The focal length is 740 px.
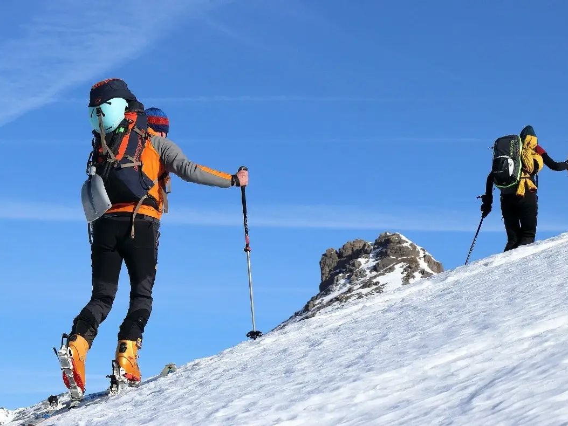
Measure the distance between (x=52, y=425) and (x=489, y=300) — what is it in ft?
13.5

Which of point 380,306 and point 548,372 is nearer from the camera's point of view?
point 548,372

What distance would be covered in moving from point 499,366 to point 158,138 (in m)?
4.79

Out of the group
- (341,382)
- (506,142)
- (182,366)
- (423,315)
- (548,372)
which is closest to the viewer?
(548,372)

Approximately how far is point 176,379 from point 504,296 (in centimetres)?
336

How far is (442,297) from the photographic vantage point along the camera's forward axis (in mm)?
8164

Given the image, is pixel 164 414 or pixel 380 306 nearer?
pixel 164 414

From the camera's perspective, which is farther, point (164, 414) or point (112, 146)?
point (112, 146)

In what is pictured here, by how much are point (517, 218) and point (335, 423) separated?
9.52 metres

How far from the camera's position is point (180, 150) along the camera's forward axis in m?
8.02

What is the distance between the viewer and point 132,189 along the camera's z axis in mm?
7566

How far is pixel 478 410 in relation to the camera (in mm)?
3590

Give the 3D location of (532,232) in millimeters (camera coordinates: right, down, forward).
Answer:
(4273, 338, 12621)

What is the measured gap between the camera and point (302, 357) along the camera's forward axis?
656 cm

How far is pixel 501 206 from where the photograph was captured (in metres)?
13.0

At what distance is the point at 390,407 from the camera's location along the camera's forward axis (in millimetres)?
4112

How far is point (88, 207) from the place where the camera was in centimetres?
767

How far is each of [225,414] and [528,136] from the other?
31.2 ft

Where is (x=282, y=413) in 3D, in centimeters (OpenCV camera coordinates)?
(-1, 124, 458)

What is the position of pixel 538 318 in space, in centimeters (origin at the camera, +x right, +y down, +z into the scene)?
(179, 75, 517)

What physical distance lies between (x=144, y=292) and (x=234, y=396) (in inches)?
97.7

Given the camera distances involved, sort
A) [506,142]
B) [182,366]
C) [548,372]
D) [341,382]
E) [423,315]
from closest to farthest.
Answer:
[548,372]
[341,382]
[423,315]
[182,366]
[506,142]

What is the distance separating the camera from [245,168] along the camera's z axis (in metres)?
8.48
